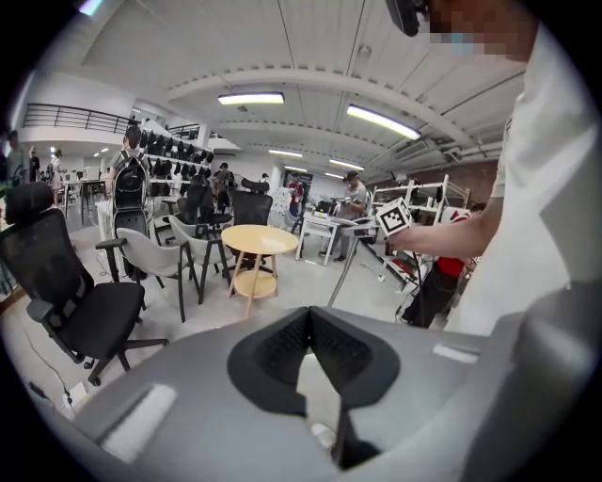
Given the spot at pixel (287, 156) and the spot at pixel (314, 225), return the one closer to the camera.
the spot at pixel (314, 225)
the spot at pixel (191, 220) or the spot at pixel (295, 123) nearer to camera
the spot at pixel (191, 220)
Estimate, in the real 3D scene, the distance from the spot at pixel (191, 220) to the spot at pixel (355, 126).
3.59 m
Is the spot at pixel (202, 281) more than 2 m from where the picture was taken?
no
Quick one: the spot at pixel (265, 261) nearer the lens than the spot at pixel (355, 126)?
yes
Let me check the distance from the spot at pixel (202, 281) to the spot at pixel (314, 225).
2.04 m
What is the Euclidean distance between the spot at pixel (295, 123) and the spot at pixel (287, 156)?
1.66 m
